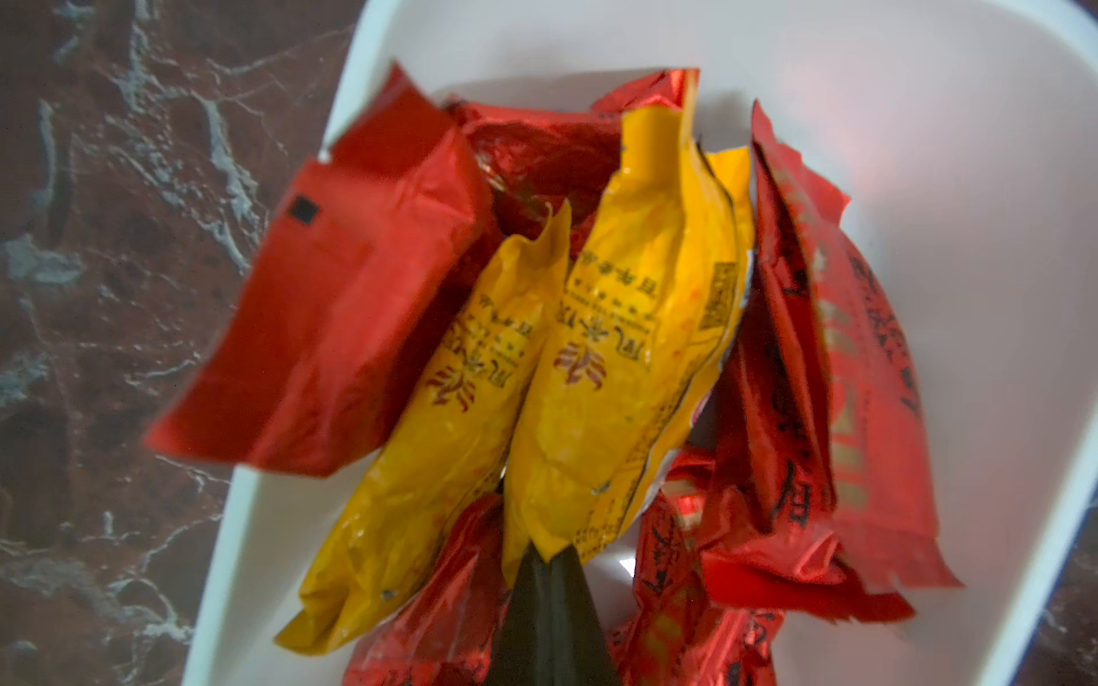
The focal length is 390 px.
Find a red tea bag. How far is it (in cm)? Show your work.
Position in the image: (383, 234)
Opposite edges: (250, 464), (450, 118)
Size in the image = √((450 - 250)² + (464 - 118)²) = 400 px
True size ≈ 5.8 cm
Distance from the camera = focal length × true size / size in the image = 390 × 5.8 / 400 = 5.7 cm
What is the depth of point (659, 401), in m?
0.074
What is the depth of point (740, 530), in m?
0.089
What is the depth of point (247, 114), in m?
0.142
